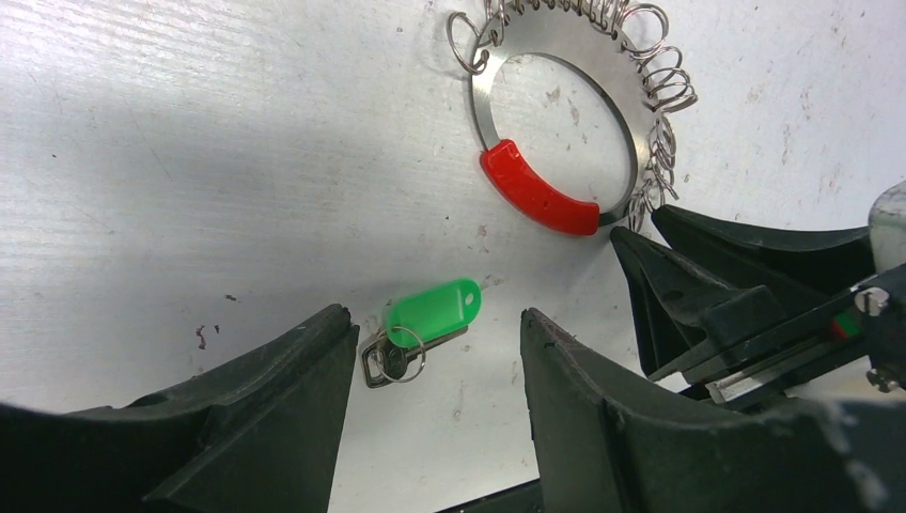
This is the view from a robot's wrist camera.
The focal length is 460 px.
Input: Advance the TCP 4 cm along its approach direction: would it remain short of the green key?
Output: No
